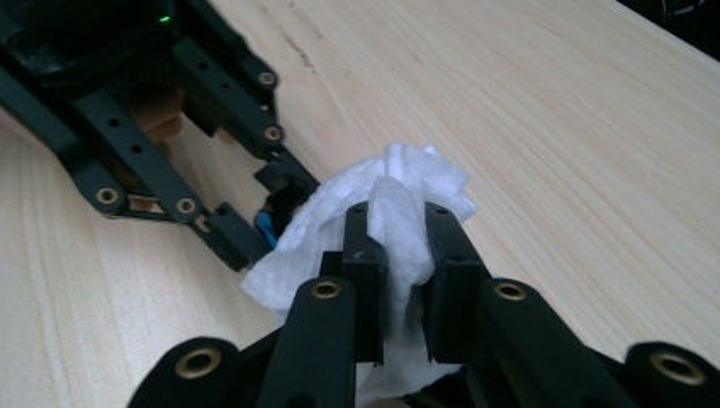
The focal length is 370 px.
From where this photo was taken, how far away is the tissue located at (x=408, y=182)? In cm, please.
8.9 centimetres
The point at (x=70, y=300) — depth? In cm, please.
16.3 centimetres
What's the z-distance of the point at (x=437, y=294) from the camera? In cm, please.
7.2 centimetres
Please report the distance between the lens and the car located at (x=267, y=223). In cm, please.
13.9 centimetres
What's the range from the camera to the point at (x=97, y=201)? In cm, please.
11.8 centimetres
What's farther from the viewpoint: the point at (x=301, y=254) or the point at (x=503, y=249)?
the point at (x=503, y=249)
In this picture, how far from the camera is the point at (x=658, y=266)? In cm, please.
20.2 centimetres
